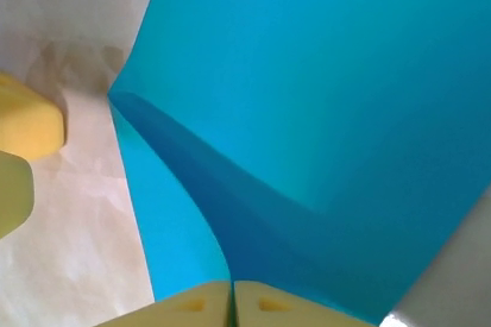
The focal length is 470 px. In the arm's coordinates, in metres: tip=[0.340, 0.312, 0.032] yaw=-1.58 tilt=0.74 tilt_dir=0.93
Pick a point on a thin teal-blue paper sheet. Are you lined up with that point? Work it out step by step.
Thin teal-blue paper sheet: pixel (375, 7)
Spot straight below the gripper: (284, 274)
Gap right in the picture ≈ 0.022 m
Gap up in the picture ≈ 0.058 m
Picture right, in the arm's axes = (cos(yaw), sin(yaw)) = (cos(-1.58), sin(-1.58)) = (-0.009, -1.000)
Picture up, in the arm's axes = (-sin(yaw), cos(yaw)) = (1.000, -0.009)
Move = gap right * picture right + gap up * picture up = 0.022 * (-0.009, -1.000) + 0.058 * (1.000, -0.009) = (0.058, -0.023) m
Target = tip + move = (0.340, 0.312) + (0.058, -0.023) = (0.398, 0.289) m
Distance to move = sqrt(0.058^2 + (-0.023)^2) = 0.062 m
Lined up (within 0.02 m)? 0.062 >= 0.02, so no
